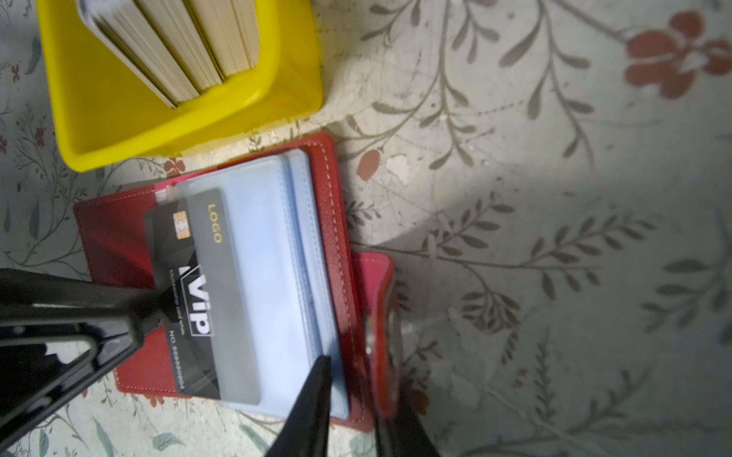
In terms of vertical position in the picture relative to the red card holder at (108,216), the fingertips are further down.
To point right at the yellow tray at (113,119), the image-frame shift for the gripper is up.
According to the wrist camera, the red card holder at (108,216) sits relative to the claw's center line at 3.0 centimetres up.
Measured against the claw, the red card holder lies left.
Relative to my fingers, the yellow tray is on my left.
